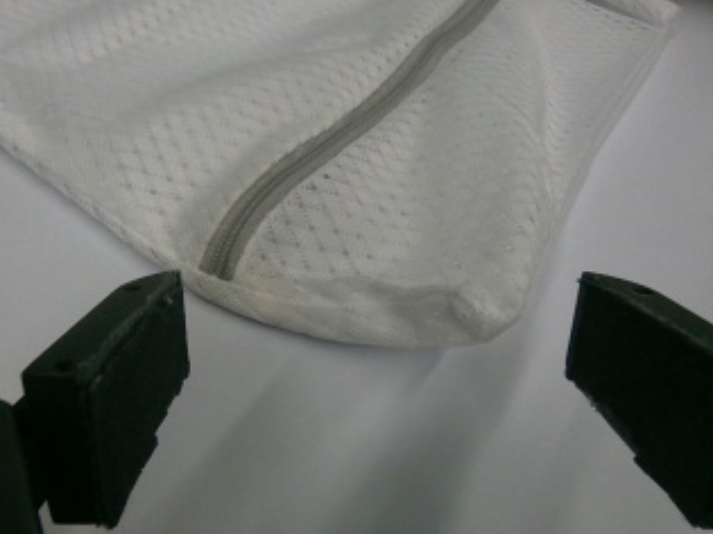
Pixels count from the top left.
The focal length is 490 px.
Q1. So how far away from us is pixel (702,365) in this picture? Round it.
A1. 7 cm

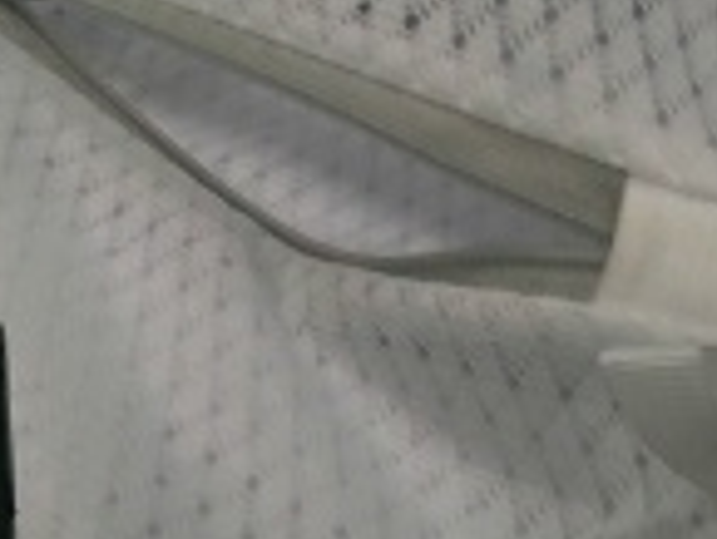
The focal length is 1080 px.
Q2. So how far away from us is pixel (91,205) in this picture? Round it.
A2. 17 cm

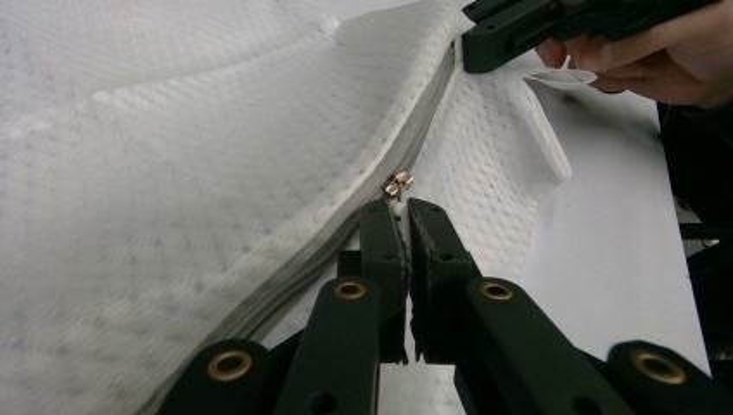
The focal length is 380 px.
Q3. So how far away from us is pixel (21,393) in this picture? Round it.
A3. 9 cm

